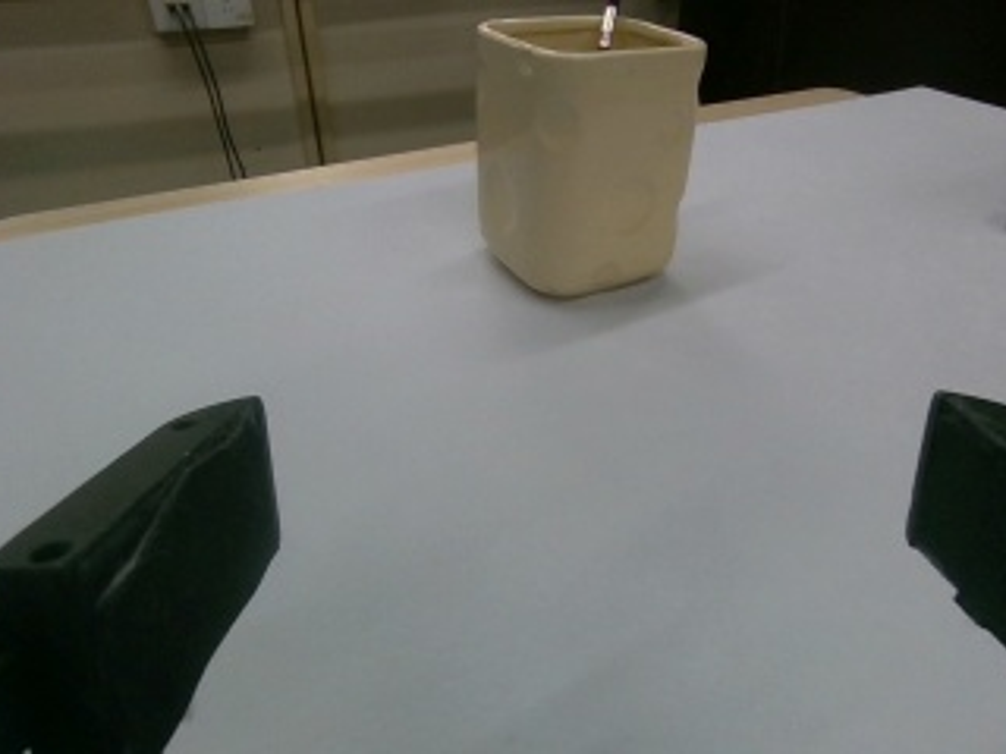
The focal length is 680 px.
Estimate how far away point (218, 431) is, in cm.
8.2
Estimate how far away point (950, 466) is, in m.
0.09
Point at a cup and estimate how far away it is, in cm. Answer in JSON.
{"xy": [586, 108], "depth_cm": 26.4}
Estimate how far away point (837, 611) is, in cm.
19.0
